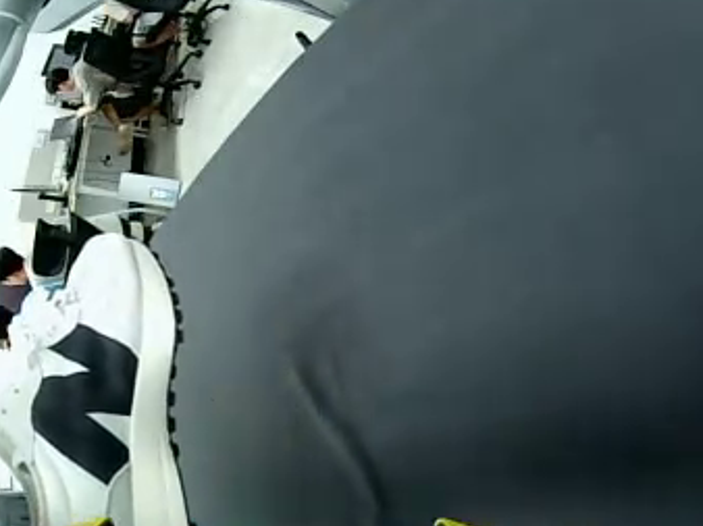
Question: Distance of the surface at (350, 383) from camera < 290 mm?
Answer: nope

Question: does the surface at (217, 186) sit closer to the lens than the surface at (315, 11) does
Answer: yep

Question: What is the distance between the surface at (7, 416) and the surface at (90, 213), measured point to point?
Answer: 3258 mm

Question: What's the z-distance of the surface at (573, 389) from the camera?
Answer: 271 mm

